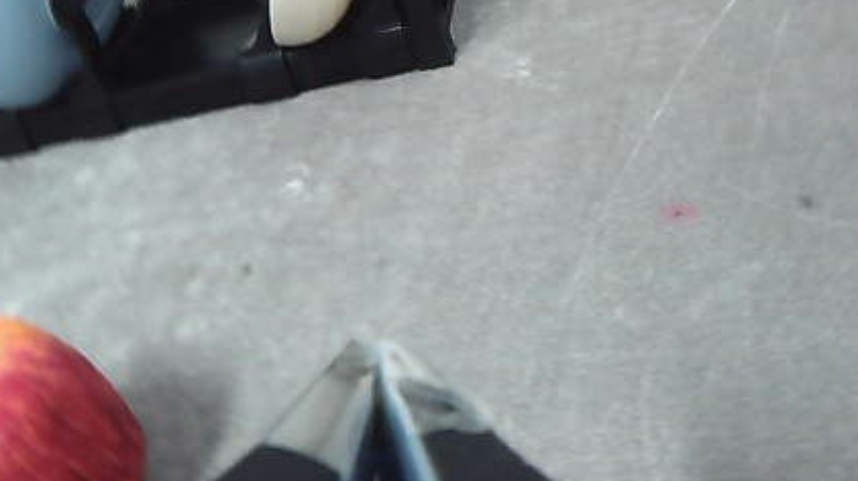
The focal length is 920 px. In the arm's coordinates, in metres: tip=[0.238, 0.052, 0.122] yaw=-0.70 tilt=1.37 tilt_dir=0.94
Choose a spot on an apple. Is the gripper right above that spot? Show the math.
Apple: pixel (3, 435)
Going straight down, the gripper lands: below the image
Error right in the image ≈ -0.119 m
Error up in the image ≈ 0.065 m
Image right, in the arm's axes = (cos(yaw), sin(yaw)) = (cos(-0.70), sin(-0.70)) = (0.765, -0.644)
Image up, in the arm's axes = (-sin(yaw), cos(yaw)) = (0.644, 0.765)
Move = error right × image right + error up × image up = -0.119 × (0.765, -0.644) + 0.065 × (0.644, 0.765) = (-0.049, 0.126) m
New position = tip + move = (0.238, 0.052) + (-0.049, 0.126) = (0.189, 0.178) m
Length of the move = √((-0.049)² + 0.126²) = 0.135 m
Lined up (within 0.02 m)? 0.135 ≥ 0.02, so no
